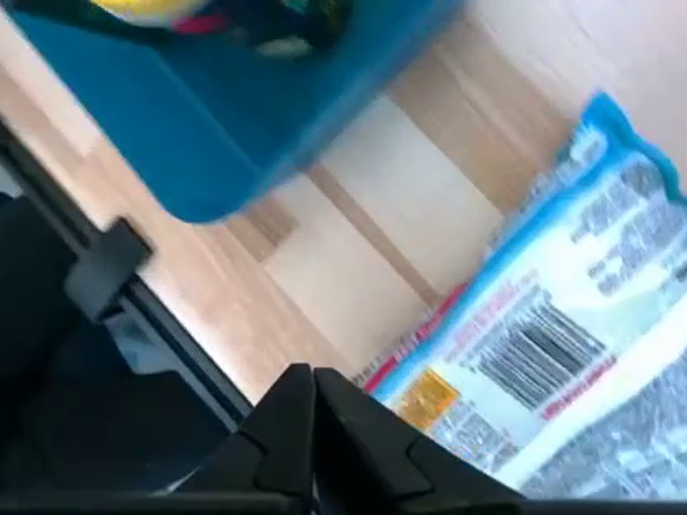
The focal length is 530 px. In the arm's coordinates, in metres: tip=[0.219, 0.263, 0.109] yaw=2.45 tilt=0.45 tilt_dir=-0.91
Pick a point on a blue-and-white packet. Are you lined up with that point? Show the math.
Blue-and-white packet: at (609, 371)
Where the gripper would land: (419, 275)
Offset right in the image ≈ 0.063 m
Offset up in the image ≈ -0.013 m
Image right, in the arm's axes = (cos(yaw), sin(yaw)) = (cos(2.45), sin(2.45)) = (-0.770, 0.638)
Image up, in the arm's axes = (-sin(yaw), cos(yaw)) = (-0.638, -0.770)
Move = offset right × image right + offset up × image up = 0.063 × (-0.770, 0.638) + (-0.013) × (-0.638, -0.770) = (-0.040, 0.050) m
Target = tip + move = (0.219, 0.263) + (-0.040, 0.050) = (0.179, 0.313) m
Length of the move = √((-0.040)² + 0.050²) = 0.064 m
Lined up (within 0.02 m)? 0.064 ≥ 0.02, so no
